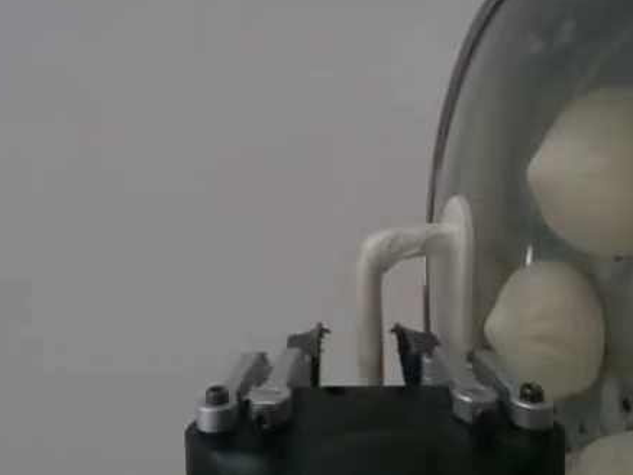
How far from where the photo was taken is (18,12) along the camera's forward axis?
477 mm

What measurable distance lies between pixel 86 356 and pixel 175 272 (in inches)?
4.96

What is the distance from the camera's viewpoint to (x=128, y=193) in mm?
494

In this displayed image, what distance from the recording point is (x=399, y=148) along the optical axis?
1.647 feet

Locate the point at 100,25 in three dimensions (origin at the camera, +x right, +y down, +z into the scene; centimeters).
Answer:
(-21.7, -21.3, 48.2)

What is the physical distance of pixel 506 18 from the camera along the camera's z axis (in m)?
0.199

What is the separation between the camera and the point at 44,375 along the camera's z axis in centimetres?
49.9

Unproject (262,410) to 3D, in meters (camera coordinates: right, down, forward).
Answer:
(-0.017, 0.054, 0.150)

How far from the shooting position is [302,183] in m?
0.503

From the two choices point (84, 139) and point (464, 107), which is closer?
point (464, 107)

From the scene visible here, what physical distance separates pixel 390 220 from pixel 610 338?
28.9 centimetres

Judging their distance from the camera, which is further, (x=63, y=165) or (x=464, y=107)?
(x=63, y=165)

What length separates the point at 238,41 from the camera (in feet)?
1.611

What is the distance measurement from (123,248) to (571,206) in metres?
0.426

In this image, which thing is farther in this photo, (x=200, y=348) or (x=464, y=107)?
(x=200, y=348)

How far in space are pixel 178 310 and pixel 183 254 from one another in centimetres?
5.9

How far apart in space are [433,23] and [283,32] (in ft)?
0.516

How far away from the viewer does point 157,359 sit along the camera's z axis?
1.654 feet

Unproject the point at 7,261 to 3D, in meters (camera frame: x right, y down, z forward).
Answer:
(-0.313, 0.024, 0.493)

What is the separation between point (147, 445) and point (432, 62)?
0.499m

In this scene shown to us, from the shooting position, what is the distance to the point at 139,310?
50.0 centimetres
